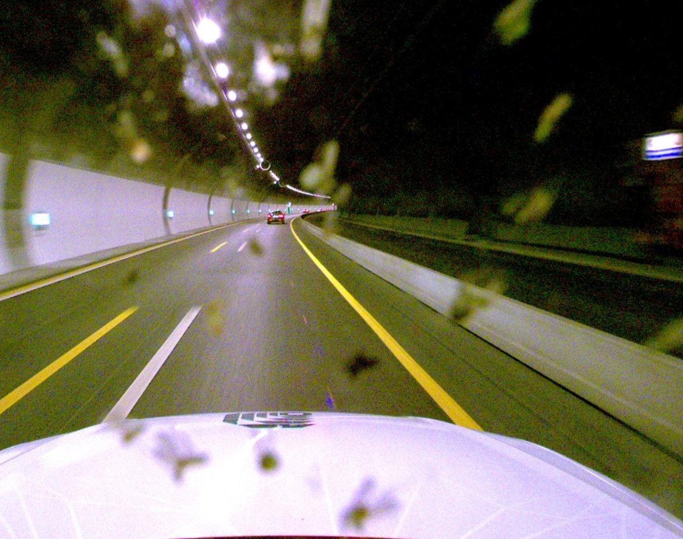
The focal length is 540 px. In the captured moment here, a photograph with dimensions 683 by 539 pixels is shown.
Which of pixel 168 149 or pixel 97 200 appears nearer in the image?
pixel 97 200

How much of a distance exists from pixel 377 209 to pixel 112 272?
4313cm

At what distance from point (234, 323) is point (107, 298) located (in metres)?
3.25

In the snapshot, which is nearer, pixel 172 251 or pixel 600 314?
pixel 600 314

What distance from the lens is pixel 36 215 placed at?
14685 millimetres

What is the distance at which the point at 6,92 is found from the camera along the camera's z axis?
1097 centimetres

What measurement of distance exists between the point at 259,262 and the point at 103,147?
27.5ft

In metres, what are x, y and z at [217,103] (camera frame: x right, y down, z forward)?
(-6.58, -8.54, 27.10)

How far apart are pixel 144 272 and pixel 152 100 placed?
31.3ft

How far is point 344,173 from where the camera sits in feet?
221

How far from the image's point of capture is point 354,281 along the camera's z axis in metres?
11.5

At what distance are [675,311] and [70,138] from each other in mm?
15497

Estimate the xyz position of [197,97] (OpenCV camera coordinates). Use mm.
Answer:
(-6728, -7782, 23564)

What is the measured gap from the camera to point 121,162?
856 inches

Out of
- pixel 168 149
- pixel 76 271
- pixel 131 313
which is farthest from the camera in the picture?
pixel 168 149

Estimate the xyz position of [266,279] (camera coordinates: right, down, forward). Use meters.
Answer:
(-1.71, 0.20, 11.77)

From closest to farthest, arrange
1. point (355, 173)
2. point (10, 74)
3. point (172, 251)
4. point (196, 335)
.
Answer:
1. point (196, 335)
2. point (10, 74)
3. point (172, 251)
4. point (355, 173)

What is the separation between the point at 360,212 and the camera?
2698 inches

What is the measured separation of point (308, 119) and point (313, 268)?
27609 millimetres

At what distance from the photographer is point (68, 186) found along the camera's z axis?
17.0 metres

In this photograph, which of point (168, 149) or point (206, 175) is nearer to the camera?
point (168, 149)

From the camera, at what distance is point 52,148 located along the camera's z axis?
1482 cm

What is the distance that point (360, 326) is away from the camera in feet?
23.3
